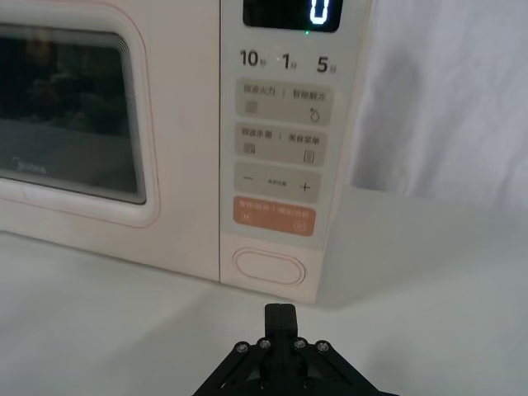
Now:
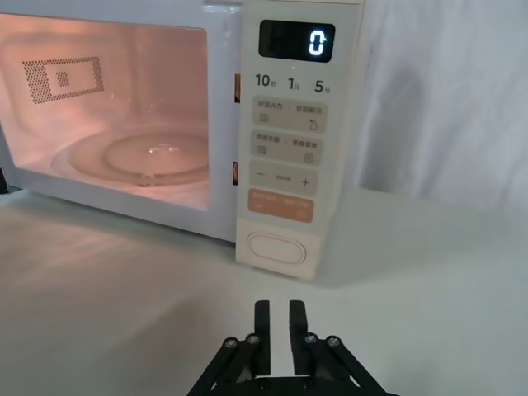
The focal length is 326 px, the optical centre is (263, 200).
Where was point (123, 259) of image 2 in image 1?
[82, 284]
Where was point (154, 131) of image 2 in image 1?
hidden
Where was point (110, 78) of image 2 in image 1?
hidden
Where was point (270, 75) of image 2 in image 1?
[258, 51]
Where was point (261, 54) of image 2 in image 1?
[246, 24]
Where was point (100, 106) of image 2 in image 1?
hidden
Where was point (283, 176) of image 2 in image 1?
[277, 180]
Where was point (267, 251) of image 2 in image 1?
[258, 270]
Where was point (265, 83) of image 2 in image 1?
[252, 62]
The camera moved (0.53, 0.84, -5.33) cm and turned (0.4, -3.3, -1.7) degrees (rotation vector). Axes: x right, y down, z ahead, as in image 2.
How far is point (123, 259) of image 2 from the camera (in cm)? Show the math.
Match in image 1: (82, 284)
Lens distortion: small
Corrected for the turn = (82, 284) rotated by (-0.4, 3.3, 1.7) degrees = (103, 279)
Shift in x = 103 - 123 = -20 px
Pixels from centre = 103 - 263 = -160 px
Depth = (focal length * move right - pixels from centre * move ahead) / shift = (326 * 0.53 - (-160) * (-5.33)) / (-20) = (172.78 - 852.8) / (-20) = -680.02 / (-20) = 34.0 cm
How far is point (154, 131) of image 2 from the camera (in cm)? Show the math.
Match in image 1: hidden, so can't triangulate
Depth by eye: about 55.0 cm
